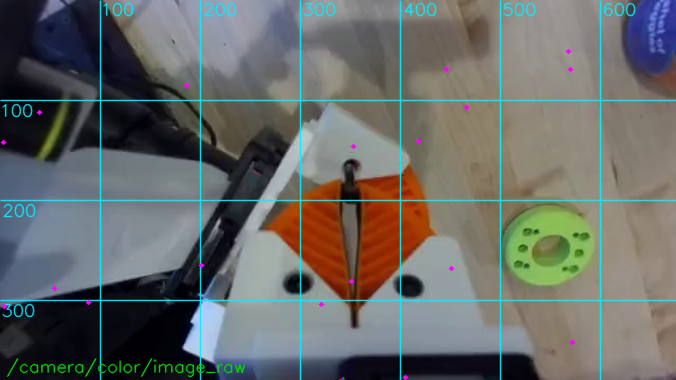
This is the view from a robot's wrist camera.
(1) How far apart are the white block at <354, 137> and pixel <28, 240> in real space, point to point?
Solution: Close to 14.0 centimetres.
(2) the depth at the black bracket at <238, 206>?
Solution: 19.8 centimetres from the camera.
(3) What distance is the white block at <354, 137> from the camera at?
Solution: About 20.3 centimetres.
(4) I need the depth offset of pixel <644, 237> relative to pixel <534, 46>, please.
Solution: Pixel <644, 237> sits 6.0 centimetres further back.
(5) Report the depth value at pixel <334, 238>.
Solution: Roughly 16.7 centimetres from the viewpoint.
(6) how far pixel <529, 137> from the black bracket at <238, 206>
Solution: I get 30.5 centimetres.
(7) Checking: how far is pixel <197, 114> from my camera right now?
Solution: I'd say 37.4 centimetres.
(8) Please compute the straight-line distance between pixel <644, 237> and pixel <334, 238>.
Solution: They're about 41.1 centimetres apart.
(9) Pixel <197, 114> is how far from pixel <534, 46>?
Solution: Straight line: 32.1 centimetres.
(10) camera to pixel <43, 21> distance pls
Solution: It's roughly 33.8 centimetres from the lens.
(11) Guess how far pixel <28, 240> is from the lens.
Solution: Maybe 12.3 centimetres.
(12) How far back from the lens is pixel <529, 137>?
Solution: About 38.0 centimetres from the camera.
